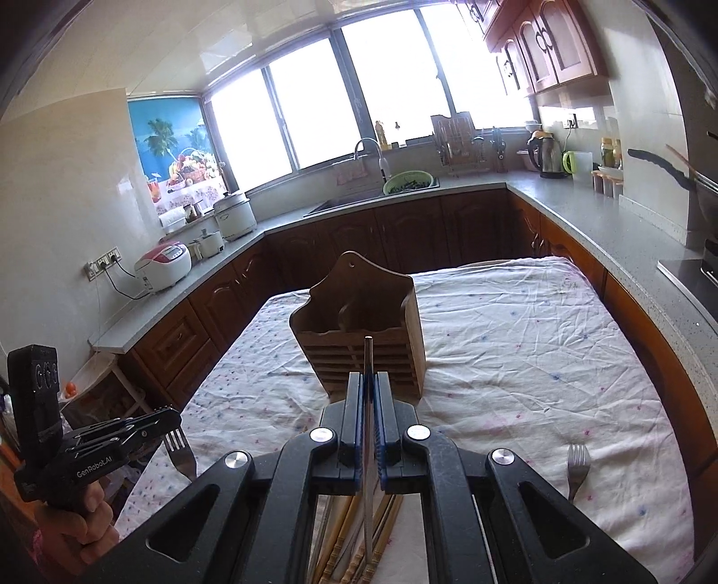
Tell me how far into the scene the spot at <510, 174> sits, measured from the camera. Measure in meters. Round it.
1.33 m.
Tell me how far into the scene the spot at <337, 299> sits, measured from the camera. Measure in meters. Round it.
0.37 m.
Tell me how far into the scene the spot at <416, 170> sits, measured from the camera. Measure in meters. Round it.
1.56 m.
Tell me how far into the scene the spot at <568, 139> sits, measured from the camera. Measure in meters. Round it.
1.07 m.
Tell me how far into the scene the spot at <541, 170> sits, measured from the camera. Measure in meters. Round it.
1.10 m.
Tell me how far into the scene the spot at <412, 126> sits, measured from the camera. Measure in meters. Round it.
1.70 m.
